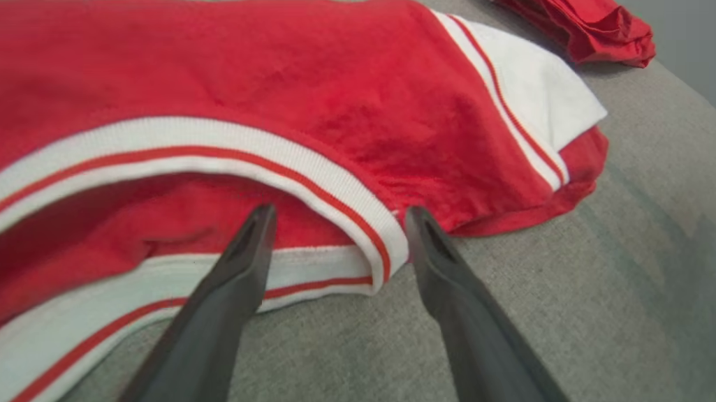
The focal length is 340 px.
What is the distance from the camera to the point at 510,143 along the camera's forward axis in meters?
0.123

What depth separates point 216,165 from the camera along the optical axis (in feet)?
0.318

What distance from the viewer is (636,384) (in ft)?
0.512

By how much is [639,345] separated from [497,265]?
0.084 metres

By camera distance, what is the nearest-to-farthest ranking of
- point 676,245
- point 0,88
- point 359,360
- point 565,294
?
point 0,88, point 359,360, point 565,294, point 676,245

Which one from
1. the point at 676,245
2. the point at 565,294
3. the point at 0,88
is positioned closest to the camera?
the point at 0,88

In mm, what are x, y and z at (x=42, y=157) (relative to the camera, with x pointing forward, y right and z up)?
(83, -82, 11)

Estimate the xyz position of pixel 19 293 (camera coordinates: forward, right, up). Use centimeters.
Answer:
(8.7, -9.2, -2.5)

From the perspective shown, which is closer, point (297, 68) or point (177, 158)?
point (177, 158)

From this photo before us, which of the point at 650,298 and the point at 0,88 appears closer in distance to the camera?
the point at 0,88

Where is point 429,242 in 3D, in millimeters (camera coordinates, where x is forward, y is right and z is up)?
(88, 18, -10)

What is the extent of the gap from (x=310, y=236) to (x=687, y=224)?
0.883 ft

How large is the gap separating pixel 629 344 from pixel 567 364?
0.044 meters

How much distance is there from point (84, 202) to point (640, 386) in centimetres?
23.2

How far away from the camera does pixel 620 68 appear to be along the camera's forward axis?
32.8cm

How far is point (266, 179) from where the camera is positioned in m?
0.105

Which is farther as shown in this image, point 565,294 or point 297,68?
point 565,294

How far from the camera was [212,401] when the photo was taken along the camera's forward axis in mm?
63

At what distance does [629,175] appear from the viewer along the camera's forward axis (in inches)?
9.39

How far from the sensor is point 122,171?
8.7cm

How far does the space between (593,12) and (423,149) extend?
264 mm

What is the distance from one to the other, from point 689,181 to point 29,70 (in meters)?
0.387

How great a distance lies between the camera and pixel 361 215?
11.7cm
